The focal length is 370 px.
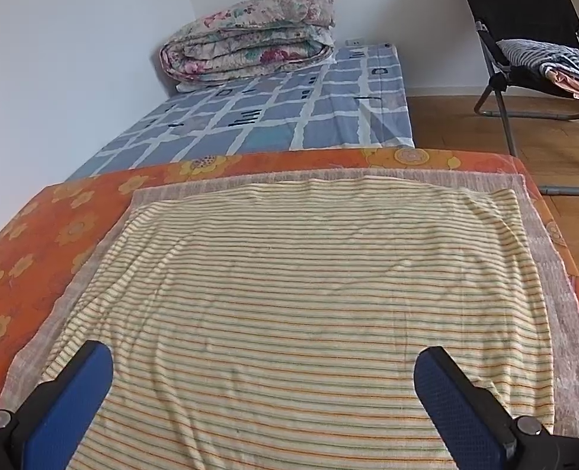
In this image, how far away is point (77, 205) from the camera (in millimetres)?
717

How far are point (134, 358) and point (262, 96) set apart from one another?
38.71 inches

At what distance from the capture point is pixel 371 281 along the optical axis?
1.258 ft

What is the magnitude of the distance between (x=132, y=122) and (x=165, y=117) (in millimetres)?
189

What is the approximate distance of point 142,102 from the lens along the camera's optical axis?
52.71 inches

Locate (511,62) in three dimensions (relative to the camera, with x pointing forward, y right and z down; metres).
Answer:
(0.863, 0.683, -0.516)

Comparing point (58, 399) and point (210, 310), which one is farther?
point (210, 310)

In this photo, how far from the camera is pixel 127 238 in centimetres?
52.4

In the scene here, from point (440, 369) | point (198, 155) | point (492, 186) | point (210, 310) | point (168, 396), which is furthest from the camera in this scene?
point (198, 155)

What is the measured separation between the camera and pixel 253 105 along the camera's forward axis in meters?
1.069

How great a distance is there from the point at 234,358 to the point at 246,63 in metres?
1.333

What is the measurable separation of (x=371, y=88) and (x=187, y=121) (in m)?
0.573

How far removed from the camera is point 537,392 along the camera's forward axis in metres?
0.245

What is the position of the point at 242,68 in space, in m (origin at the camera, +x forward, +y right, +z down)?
(1.389, -0.187, -0.689)

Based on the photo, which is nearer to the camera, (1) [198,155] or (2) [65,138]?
(1) [198,155]

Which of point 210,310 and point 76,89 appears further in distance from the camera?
point 76,89

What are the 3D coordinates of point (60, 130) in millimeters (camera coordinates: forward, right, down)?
(952, -718, -334)

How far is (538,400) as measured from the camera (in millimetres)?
238

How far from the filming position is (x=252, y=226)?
495 mm

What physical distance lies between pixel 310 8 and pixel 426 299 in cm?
123.2

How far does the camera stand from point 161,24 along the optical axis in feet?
4.654

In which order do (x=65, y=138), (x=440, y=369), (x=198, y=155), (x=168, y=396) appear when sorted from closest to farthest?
1. (x=440, y=369)
2. (x=168, y=396)
3. (x=198, y=155)
4. (x=65, y=138)

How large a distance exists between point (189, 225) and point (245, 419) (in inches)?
12.33
